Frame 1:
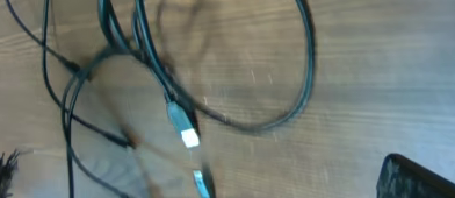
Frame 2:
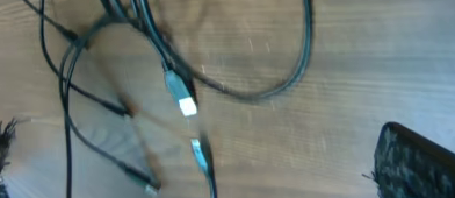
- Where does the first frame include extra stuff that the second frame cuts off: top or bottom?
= top
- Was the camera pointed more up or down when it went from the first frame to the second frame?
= down
